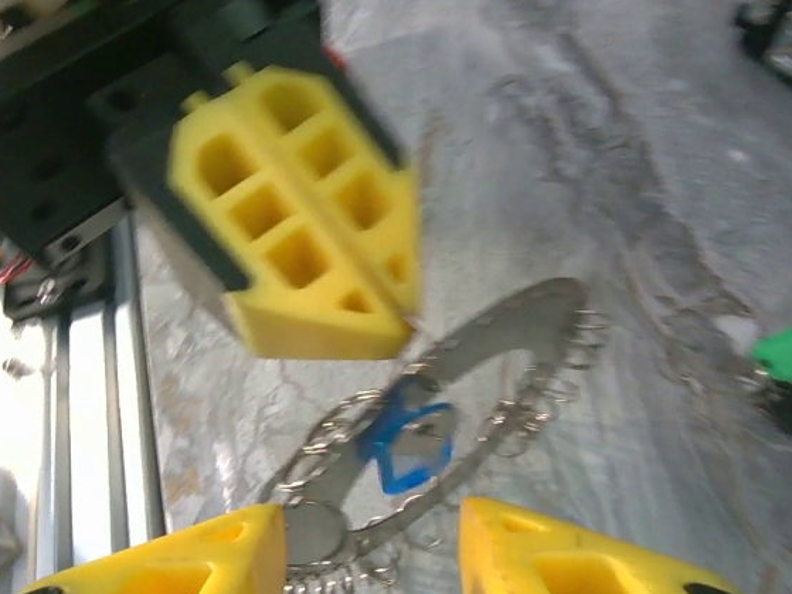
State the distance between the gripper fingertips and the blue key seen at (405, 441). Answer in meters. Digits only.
0.046
